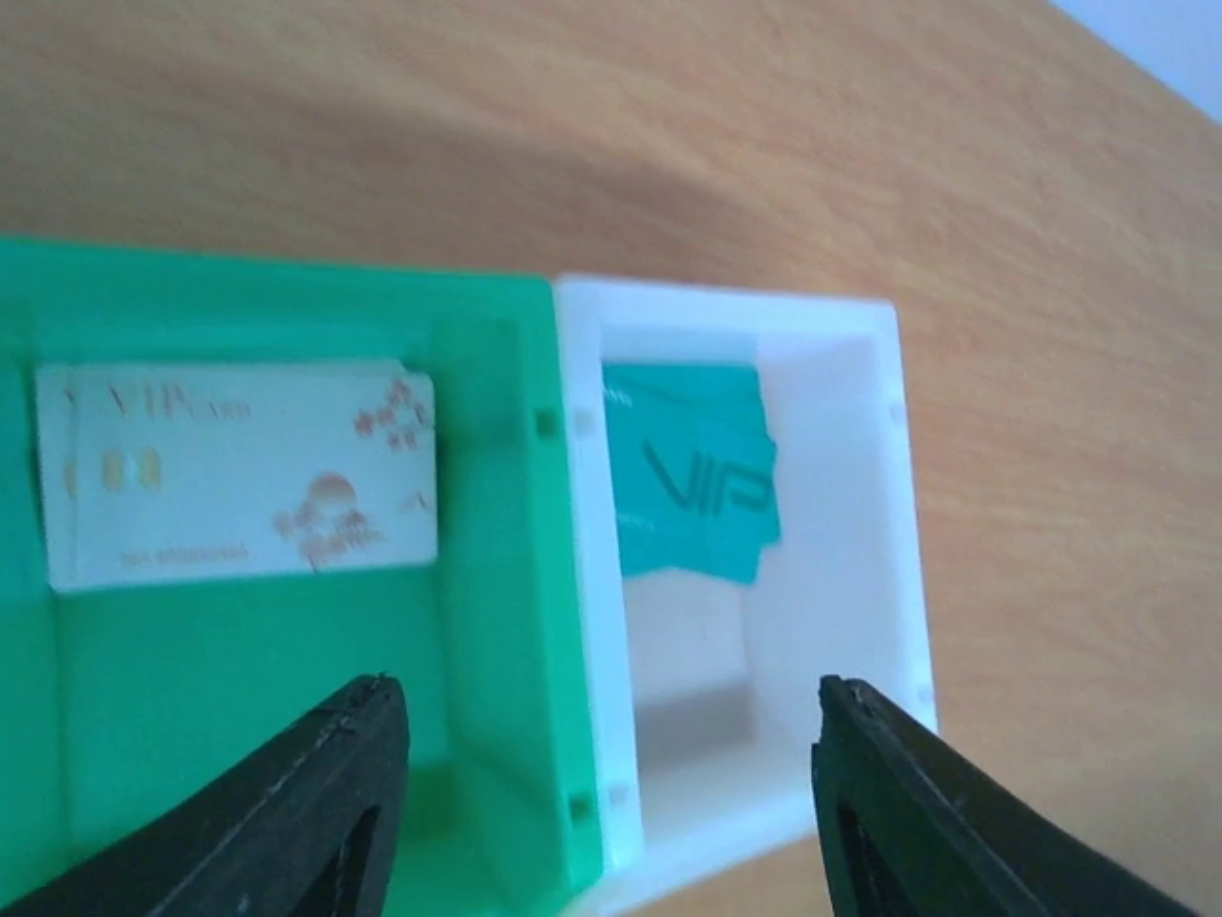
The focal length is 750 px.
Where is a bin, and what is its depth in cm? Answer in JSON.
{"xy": [701, 667], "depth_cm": 28.2}
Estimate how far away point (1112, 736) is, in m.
0.417
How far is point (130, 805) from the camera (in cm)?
19.2
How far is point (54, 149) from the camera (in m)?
0.197
